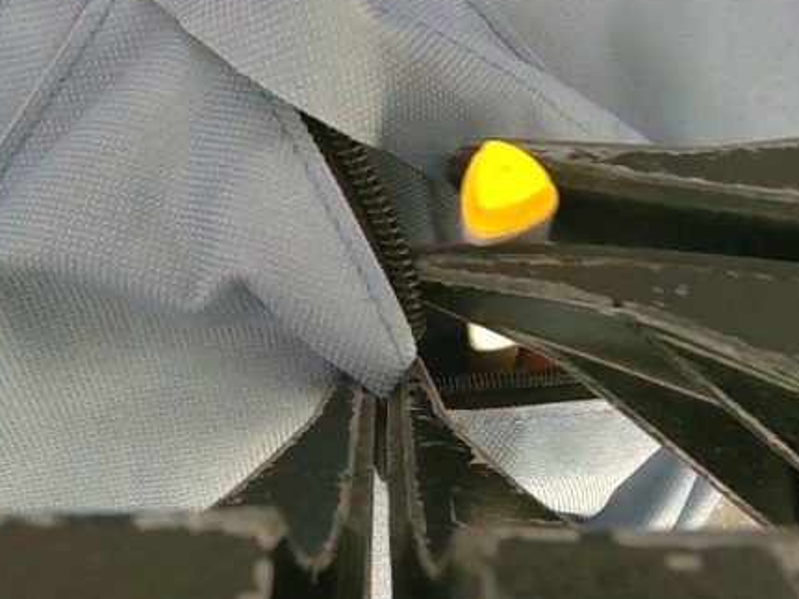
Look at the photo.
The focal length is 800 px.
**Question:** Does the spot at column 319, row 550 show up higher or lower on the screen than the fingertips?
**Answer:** Lower.

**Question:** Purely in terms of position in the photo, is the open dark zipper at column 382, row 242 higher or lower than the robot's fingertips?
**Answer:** Higher.

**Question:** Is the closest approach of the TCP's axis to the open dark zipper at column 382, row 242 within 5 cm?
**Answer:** Yep.

